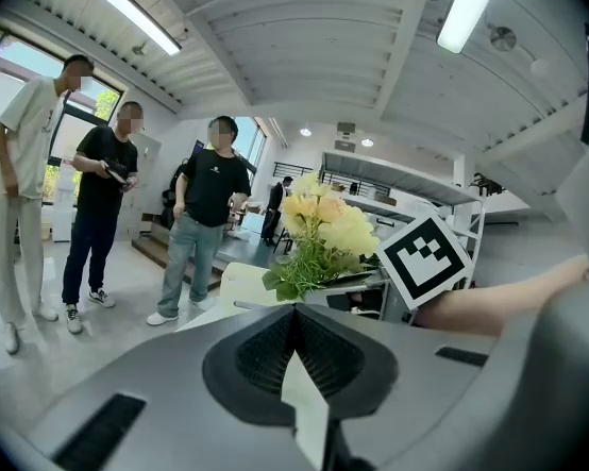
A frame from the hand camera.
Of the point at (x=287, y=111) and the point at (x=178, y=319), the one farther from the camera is the point at (x=287, y=111).
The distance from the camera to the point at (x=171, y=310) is 1.13m.
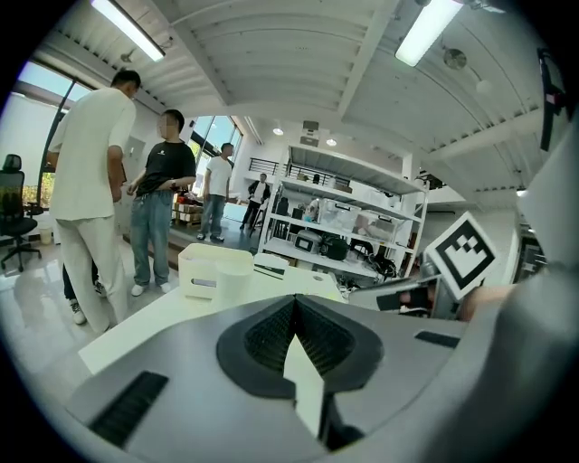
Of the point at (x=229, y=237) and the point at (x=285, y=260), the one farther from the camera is the point at (x=229, y=237).
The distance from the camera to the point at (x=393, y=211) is 1.38m.
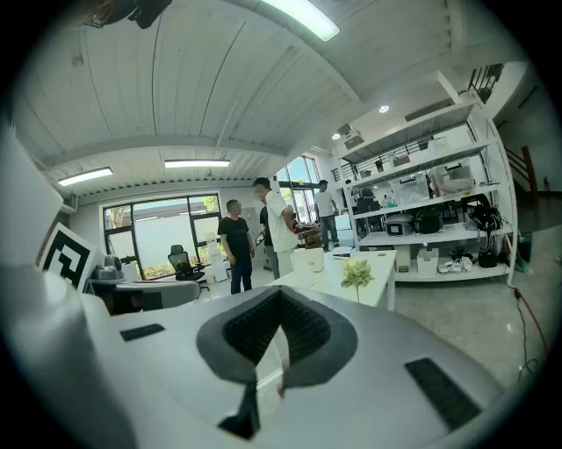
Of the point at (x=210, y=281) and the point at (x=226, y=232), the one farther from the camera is the point at (x=210, y=281).
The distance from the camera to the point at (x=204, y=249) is 3.53m.
